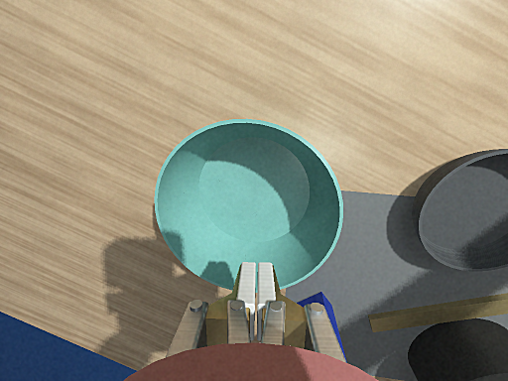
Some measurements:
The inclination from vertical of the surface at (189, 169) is 20 deg.
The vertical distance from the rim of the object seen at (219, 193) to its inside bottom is 45 mm.
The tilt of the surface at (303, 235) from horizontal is 69 deg.
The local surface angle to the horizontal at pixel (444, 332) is 90 deg.
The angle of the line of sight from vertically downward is 21 deg.
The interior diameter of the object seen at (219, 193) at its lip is 121 mm.
